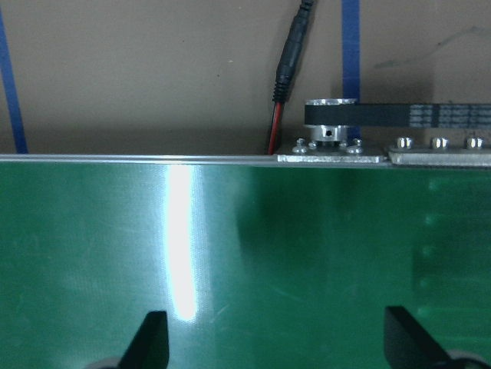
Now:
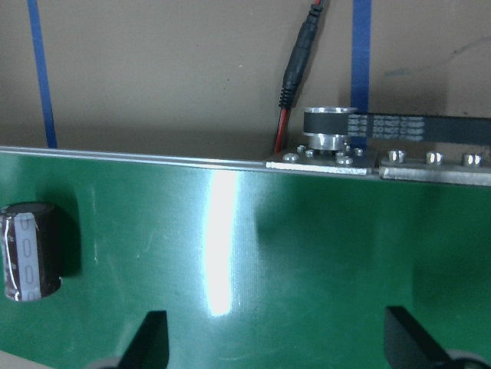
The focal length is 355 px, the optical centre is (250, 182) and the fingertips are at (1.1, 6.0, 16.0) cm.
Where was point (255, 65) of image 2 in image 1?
[246, 60]
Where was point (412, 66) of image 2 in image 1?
[400, 58]
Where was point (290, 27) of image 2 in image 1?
[280, 21]
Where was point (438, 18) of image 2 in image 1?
[422, 11]
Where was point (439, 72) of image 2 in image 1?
[425, 63]
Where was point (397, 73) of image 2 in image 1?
[386, 65]
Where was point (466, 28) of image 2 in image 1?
[448, 21]
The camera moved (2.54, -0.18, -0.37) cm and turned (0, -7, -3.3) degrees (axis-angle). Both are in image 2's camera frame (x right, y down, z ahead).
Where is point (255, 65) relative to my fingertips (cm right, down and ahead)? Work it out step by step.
In image 1: (246, 60)
Lens distortion: small
Without the rotation = (246, 60) rotated by (0, 7, 3.3) degrees = (297, 60)
Disparity in x = 297 − 255 = 42 px
Pixels from centre = 297 − 250 = 47 px
Depth = (focal length × move right − pixels from centre × move ahead) / disparity = (355 × 2.54 − 47 × (-0.37)) / 42 = (901.7 − (-17.39)) / 42 = 919.09 / 42 = 21.9 cm
Right of the camera = (x − centre x) × depth / focal length = (255 − 250) × 21.9 / 355 = 0.3 cm
Down from the camera = (y − centre y) × depth / focal length = (65 − 182) × 21.9 / 355 = -7.2 cm
From the fingertips = (right, down, depth) − fingertips = (0.3, -7.2, 21.9) − (1.1, 6.0, 16.0) = (-0.8, -13.2, 5.9) cm
If I closed now, would that point be between the fingertips? no
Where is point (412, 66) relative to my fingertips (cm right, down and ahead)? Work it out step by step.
In image 1: (400, 58)
Lens distortion: small
Without the rotation = (400, 58) rotated by (0, 7, 3.3) degrees = (462, 61)
Disparity in x = 462 − 412 = 50 px
Pixels from centre = 462 − 250 = 212 px
Depth = (focal length × move right − pixels from centre × move ahead) / disparity = (355 × 2.54 − 212 × (-0.37)) / 50 = (901.7 − (-78.44)) / 50 = 980.14 / 50 = 19.6 cm
Right of the camera = (x − centre x) × depth / focal length = (412 − 250) × 19.6 / 355 = 8.9 cm
Down from the camera = (y − centre y) × depth / focal length = (66 − 182) × 19.6 / 355 = -6.4 cm
From the fingertips = (right, down, depth) − fingertips = (8.9, -6.4, 19.6) − (1.1, 6.0, 16.0) = (7.8, -12.4, 3.6) cm
If I closed now, would that point be between the fingertips? no
